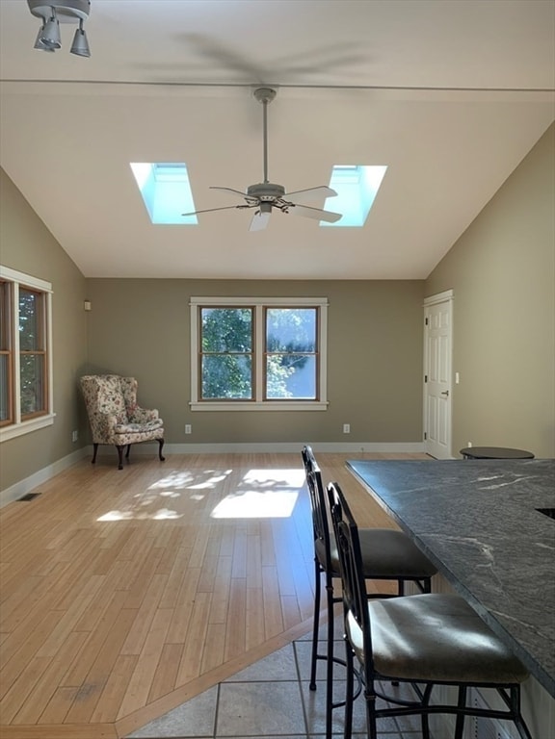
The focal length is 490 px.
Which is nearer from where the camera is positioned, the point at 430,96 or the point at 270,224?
the point at 430,96

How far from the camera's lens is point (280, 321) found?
23.5 feet

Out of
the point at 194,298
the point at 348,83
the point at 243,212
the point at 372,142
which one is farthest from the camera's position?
the point at 194,298

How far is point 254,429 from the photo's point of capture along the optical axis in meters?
7.10

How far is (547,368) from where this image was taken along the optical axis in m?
4.04

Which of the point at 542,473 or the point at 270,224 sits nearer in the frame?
the point at 542,473

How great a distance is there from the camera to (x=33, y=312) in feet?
18.0

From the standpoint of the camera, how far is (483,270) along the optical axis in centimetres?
527

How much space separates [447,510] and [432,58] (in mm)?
2885

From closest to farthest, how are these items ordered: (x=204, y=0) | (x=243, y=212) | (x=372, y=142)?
(x=204, y=0), (x=372, y=142), (x=243, y=212)

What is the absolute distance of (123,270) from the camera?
6754 mm

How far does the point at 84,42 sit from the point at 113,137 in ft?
7.38

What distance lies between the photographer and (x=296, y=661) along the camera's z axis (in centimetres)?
229

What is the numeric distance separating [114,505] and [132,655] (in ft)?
8.22

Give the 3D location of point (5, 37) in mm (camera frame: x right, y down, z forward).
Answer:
(-1573, -1924, 2834)

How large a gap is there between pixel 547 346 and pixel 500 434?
3.83 ft

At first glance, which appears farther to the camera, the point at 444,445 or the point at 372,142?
the point at 444,445

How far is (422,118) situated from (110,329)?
4795 millimetres

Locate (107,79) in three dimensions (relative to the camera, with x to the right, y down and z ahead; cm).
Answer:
(-119, -203, 343)

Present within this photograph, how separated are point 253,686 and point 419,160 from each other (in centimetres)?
449

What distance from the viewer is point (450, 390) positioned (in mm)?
6129

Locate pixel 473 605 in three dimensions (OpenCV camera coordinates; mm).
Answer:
(406, 490, 1017)

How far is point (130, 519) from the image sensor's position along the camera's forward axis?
14.1 feet
